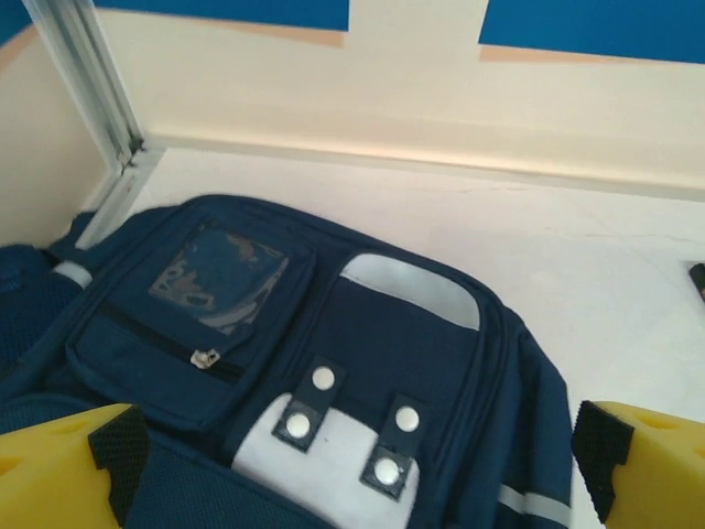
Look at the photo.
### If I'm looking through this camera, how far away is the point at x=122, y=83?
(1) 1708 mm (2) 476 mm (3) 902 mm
(2) 476 mm

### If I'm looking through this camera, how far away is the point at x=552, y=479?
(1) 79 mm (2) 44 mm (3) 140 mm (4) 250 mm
(4) 250 mm

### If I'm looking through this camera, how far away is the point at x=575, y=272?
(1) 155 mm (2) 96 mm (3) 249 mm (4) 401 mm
(4) 401 mm

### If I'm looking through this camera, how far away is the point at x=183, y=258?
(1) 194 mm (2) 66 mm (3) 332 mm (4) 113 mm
(3) 332 mm

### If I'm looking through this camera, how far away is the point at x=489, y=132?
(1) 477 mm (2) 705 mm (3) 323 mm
(1) 477 mm

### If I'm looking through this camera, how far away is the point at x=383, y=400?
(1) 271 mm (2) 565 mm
(1) 271 mm

